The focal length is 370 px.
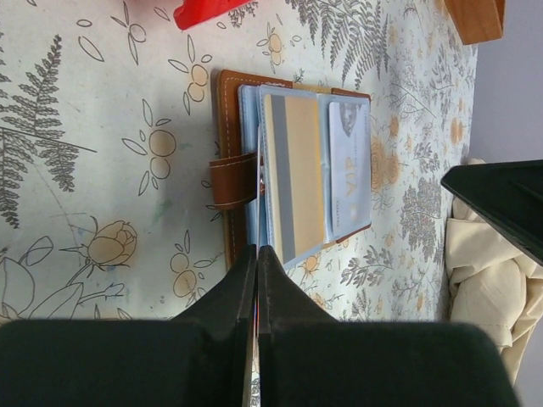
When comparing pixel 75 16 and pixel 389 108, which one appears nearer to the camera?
pixel 75 16

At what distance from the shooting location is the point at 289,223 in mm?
194

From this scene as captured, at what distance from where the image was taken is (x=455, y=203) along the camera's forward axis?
0.537 metres

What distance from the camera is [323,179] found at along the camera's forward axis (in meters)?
0.223

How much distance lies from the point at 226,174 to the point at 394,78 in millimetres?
242

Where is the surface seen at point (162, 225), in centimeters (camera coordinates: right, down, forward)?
(-4.5, 0.9, 14.8)

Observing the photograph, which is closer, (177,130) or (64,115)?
(64,115)

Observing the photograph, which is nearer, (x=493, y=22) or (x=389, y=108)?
(x=389, y=108)

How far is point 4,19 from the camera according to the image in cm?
10.3

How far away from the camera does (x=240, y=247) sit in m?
0.177

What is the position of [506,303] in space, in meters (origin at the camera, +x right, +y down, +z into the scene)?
(0.308, 0.130, 0.477)

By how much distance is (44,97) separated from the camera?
0.366 feet

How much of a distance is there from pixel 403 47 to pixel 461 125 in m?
0.264

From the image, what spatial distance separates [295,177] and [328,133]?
4.6 centimetres

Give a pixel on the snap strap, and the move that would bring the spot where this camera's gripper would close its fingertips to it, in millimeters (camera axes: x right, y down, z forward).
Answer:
(236,180), offset (-11, -31, 15)

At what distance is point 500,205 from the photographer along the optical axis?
21.7cm

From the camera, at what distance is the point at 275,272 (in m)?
0.110

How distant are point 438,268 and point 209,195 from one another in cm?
42.5
